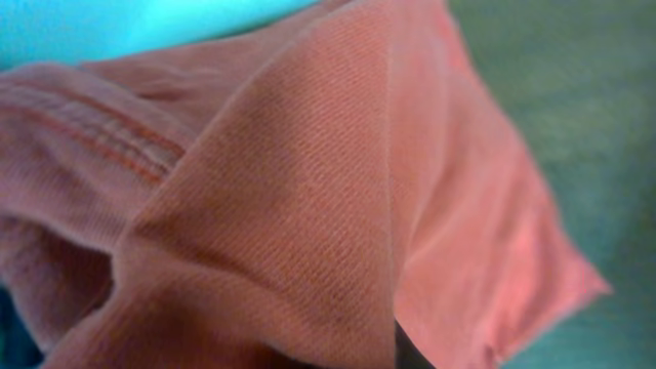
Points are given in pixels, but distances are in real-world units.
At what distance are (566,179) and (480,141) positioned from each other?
68mm

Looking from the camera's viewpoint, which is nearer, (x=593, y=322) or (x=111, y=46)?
(x=593, y=322)

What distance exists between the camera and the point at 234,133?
0.248ft

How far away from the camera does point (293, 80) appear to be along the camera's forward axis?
8.2 centimetres

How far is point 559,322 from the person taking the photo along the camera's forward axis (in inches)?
7.58

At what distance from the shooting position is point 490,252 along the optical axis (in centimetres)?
18.2

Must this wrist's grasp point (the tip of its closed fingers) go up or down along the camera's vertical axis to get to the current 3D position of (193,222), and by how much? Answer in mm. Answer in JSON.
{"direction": "up", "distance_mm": 26}

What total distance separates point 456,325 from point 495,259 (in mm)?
43

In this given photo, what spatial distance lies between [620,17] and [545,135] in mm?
85

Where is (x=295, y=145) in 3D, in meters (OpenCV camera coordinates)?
(-0.008, -0.009, 0.077)

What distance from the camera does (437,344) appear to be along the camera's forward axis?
187mm

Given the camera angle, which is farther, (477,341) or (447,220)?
(477,341)

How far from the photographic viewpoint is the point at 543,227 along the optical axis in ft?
0.627

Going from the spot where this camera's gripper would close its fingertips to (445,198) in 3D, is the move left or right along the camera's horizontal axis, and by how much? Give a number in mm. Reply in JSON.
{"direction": "right", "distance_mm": 61}

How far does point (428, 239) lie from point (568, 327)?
0.348 ft

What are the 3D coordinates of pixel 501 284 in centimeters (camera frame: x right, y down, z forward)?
(9.7, 5.6, 18.6)

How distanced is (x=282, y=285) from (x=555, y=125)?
0.685 ft

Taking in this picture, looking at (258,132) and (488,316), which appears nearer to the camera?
(258,132)

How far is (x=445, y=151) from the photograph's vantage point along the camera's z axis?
17.1cm

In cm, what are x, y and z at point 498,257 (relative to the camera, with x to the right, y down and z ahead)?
(9.4, 4.0, 18.4)

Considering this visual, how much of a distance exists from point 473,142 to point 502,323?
107 mm

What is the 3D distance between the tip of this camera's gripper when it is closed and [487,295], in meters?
0.131

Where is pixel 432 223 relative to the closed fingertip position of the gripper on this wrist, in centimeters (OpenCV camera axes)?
(5.4, -1.4, 7.7)

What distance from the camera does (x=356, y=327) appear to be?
6.5cm

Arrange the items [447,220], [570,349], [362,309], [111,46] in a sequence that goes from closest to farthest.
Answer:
[362,309]
[447,220]
[570,349]
[111,46]

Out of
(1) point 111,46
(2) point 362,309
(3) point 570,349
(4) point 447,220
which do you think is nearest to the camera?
(2) point 362,309

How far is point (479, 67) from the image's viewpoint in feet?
0.695
